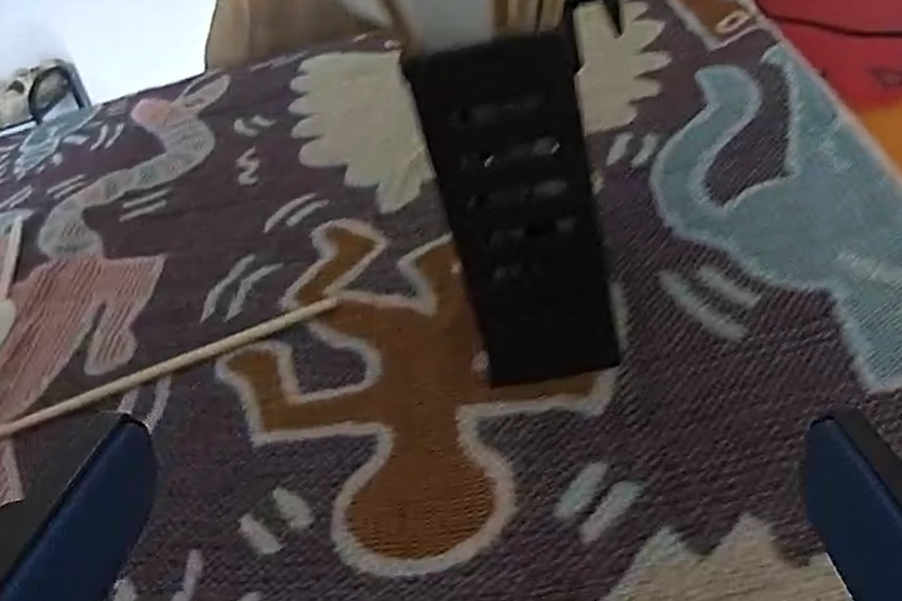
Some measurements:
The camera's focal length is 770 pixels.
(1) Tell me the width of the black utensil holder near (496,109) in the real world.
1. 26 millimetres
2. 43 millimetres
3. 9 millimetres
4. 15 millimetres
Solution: 2
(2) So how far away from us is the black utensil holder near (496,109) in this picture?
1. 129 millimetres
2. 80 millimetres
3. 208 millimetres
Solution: 3
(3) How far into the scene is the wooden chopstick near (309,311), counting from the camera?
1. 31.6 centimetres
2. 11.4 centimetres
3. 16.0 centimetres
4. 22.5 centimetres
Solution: 1
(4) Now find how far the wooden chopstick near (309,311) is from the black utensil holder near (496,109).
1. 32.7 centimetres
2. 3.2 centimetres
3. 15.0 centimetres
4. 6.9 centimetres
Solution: 3
